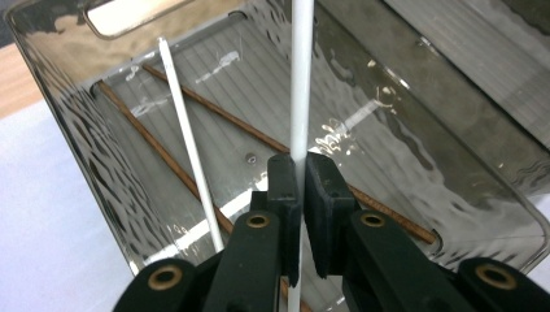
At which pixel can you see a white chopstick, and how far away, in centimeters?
(302, 78), 8.2 centimeters

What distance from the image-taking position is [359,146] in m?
0.21

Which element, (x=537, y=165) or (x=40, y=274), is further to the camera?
(x=40, y=274)

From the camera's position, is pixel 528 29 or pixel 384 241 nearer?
pixel 384 241

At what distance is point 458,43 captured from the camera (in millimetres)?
250

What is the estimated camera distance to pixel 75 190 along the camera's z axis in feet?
0.65

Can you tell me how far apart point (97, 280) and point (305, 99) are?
0.591 feet

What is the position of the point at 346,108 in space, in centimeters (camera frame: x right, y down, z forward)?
(5.1, -3.4, 20.0)

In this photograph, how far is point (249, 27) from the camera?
25.1cm

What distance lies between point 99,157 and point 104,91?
100 mm

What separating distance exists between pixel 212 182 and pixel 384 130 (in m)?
0.12

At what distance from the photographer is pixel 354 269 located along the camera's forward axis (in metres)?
0.07

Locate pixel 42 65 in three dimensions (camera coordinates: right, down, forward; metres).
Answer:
(-0.133, -0.052, 0.160)

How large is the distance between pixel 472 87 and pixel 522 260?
84 millimetres

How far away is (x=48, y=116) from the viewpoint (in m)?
0.22

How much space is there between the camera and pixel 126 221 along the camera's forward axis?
0.432 feet

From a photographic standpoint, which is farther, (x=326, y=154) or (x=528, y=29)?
(x=528, y=29)

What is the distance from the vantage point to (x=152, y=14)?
0.21m
